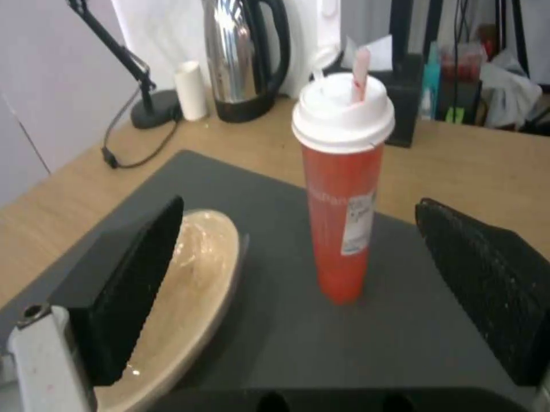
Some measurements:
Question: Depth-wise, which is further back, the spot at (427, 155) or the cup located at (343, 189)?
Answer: The spot at (427, 155).

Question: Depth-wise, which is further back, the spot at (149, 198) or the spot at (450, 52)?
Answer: The spot at (450, 52).

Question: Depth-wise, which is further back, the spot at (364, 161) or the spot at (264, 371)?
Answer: The spot at (264, 371).

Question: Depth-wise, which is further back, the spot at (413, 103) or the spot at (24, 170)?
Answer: The spot at (24, 170).

